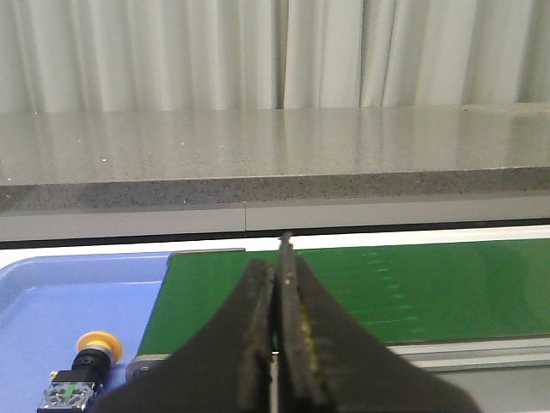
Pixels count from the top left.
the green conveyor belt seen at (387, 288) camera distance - 15 inches.
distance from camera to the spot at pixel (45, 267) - 20 inches.
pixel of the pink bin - Can't see any pink bin.
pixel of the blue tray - (51, 293)
